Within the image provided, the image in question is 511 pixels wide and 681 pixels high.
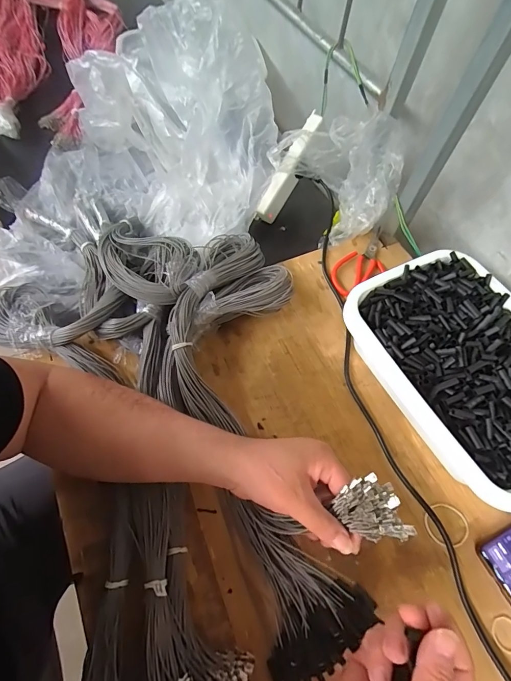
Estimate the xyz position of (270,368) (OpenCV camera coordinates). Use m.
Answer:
(0.020, 0.039, 0.497)

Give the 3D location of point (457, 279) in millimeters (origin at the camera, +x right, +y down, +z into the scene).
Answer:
(260, -79, 479)

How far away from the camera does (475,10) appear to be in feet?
1.550

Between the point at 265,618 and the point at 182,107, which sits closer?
the point at 265,618

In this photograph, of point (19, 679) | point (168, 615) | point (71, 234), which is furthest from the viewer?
point (71, 234)

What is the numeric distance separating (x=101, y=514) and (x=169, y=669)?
0.156 meters

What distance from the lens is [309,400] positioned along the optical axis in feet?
1.572

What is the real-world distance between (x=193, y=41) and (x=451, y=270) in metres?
0.557

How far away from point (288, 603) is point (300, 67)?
941 mm

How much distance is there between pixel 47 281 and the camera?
0.553 metres

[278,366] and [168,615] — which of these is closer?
[168,615]

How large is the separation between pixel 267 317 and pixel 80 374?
261 mm

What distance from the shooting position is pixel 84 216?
0.648m

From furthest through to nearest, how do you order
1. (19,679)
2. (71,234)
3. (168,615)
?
(71,234)
(19,679)
(168,615)

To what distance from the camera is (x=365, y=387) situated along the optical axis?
0.492 metres

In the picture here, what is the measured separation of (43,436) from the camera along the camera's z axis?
1.230 ft

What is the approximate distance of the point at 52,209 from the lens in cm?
66.1

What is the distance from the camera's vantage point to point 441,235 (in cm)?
62.0

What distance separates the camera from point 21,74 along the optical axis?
0.853 meters

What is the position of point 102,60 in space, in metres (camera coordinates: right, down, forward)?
(-0.293, -0.535, 0.691)

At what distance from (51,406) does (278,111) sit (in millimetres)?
866

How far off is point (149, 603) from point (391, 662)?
20.7 centimetres

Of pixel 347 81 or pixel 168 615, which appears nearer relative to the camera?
pixel 168 615
